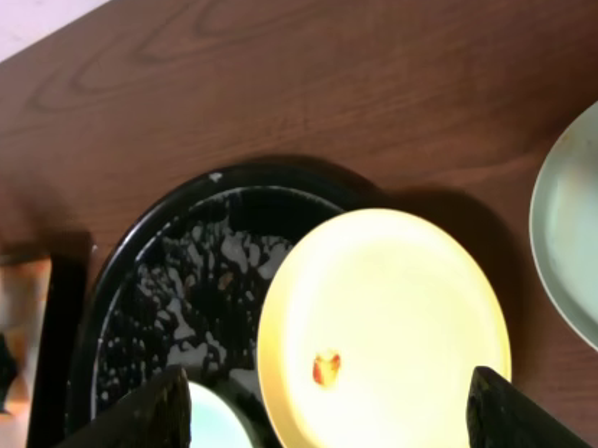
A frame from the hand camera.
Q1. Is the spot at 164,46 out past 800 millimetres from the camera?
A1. nope

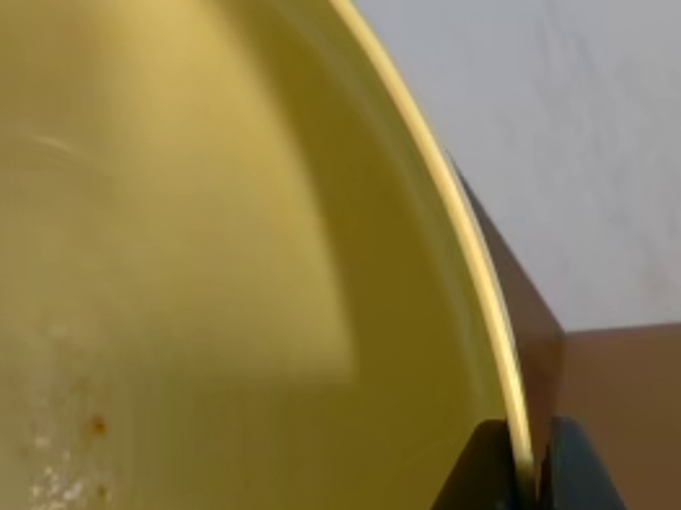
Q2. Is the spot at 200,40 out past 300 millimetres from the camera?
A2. nope

